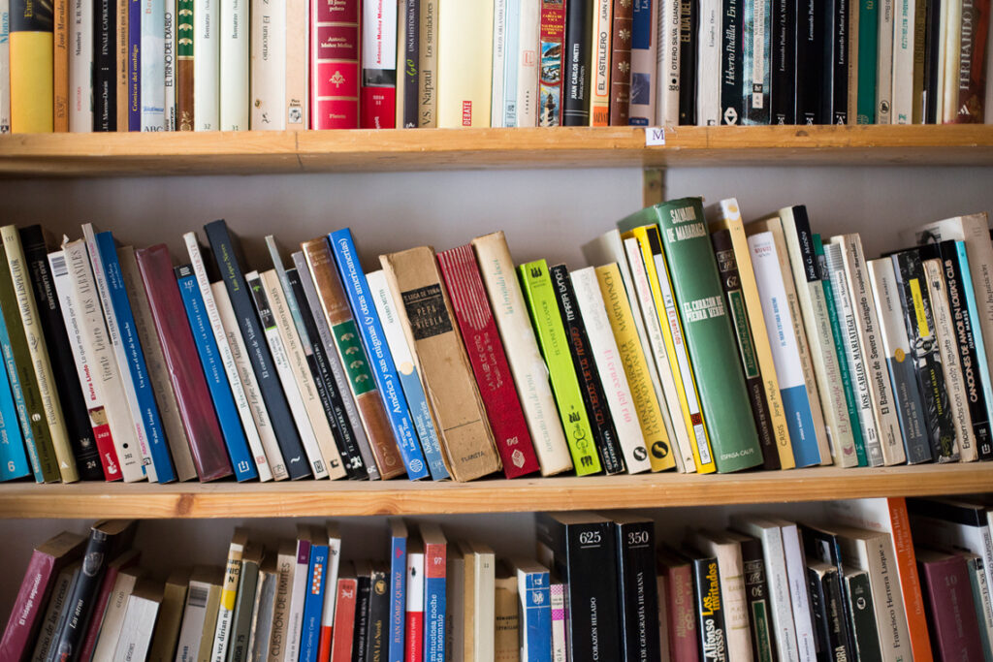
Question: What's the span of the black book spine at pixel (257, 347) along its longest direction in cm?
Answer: 22

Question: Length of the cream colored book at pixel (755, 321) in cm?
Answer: 23

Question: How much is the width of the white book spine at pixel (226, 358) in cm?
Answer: 1

